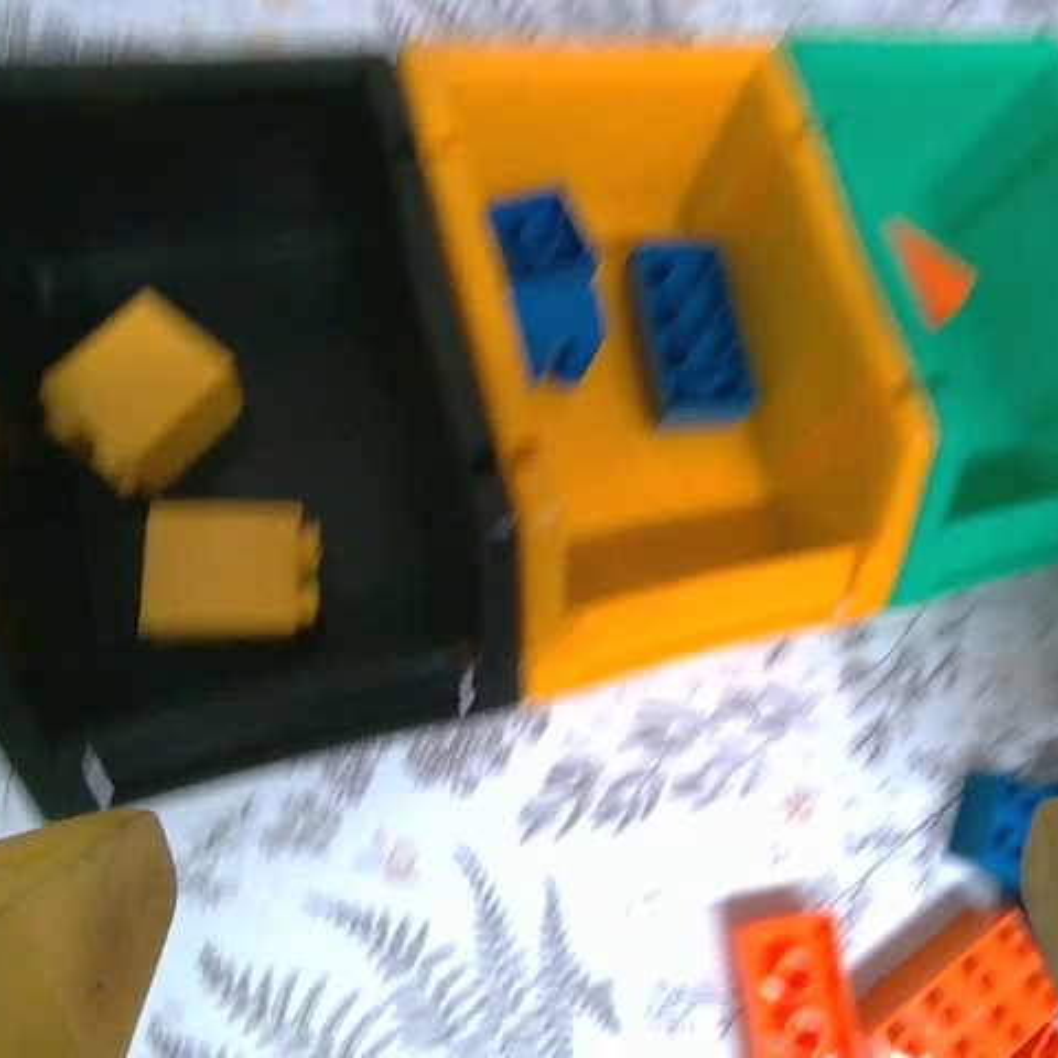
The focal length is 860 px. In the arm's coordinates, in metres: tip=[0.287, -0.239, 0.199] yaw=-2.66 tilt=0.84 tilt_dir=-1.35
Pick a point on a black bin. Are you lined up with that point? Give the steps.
Black bin: pixel (265, 726)
Where the gripper would land, going straight down: (432, 847)
Offset right in the image ≈ -0.047 m
Offset up in the image ≈ 0.029 m
Image right, in the arm's axes = (cos(yaw), sin(yaw)) = (cos(-2.66), sin(-2.66)) = (-0.886, -0.463)
Image up, in the arm's axes = (-sin(yaw), cos(yaw)) = (0.463, -0.886)
Move = offset right × image right + offset up × image up = -0.047 × (-0.886, -0.463) + 0.029 × (0.463, -0.886) = (0.055, -0.004) m
New position = tip + move = (0.287, -0.239) + (0.055, -0.004) = (0.342, -0.243) m
Length of the move = √(0.055² + (-0.004)²) = 0.055 m
Lined up (within 0.02 m)? 0.055 ≥ 0.02, so no
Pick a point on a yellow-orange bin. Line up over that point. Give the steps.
Yellow-orange bin: pixel (708, 596)
Where the gripper would land, going straight down: (432, 847)
Offset right in the image ≈ 0.070 m
Offset up in the image ≈ 0.067 m
Image right, in the arm's axes = (cos(yaw), sin(yaw)) = (cos(-2.66), sin(-2.66)) = (-0.886, -0.463)
Image up, in the arm's axes = (-sin(yaw), cos(yaw)) = (0.463, -0.886)
Move = offset right × image right + offset up × image up = 0.070 × (-0.886, -0.463) + 0.067 × (0.463, -0.886) = (-0.031, -0.092) m
New position = tip + move = (0.287, -0.239) + (-0.031, -0.092) = (0.256, -0.331) m
Length of the move = √((-0.031)² + (-0.092)²) = 0.097 m
Lined up already (within 0.02 m)? 0.097 ≥ 0.02, so no
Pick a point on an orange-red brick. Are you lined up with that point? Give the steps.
Orange-red brick: pixel (931, 270)
Where the gripper would land, going straight down: (432, 847)
Offset right in the image ≈ 0.167 m
Offset up in the image ≈ 0.198 m
Image right, in the arm's axes = (cos(yaw), sin(yaw)) = (cos(-2.66), sin(-2.66)) = (-0.886, -0.463)
Image up, in the arm's axes = (-sin(yaw), cos(yaw)) = (0.463, -0.886)
Move = offset right × image right + offset up × image up = 0.167 × (-0.886, -0.463) + 0.198 × (0.463, -0.886) = (-0.056, -0.253) m
New position = tip + move = (0.287, -0.239) + (-0.056, -0.253) = (0.231, -0.492) m
Length of the move = √((-0.056)² + (-0.253)²) = 0.259 m
Lined up (within 0.02 m)? 0.259 ≥ 0.02, so no
